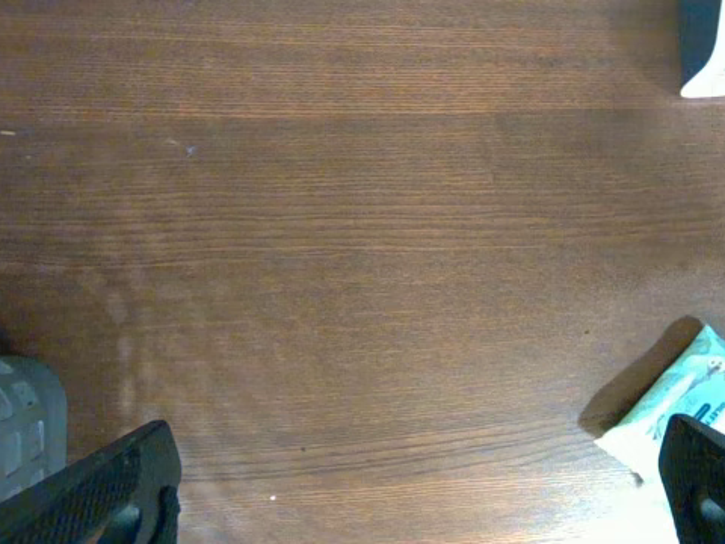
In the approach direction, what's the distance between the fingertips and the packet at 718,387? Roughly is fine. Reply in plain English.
The approach-axis offset between the TCP and the packet at 718,387 is 227 mm.
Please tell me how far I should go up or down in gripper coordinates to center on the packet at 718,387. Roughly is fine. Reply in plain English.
For the arm to point straight at the packet at 718,387, its up/down shift in the gripper's frame is 171 mm down.
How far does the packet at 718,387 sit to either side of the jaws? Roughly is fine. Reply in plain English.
Relative to the jaws, the side-to-side position of the packet at 718,387 is 227 mm right.
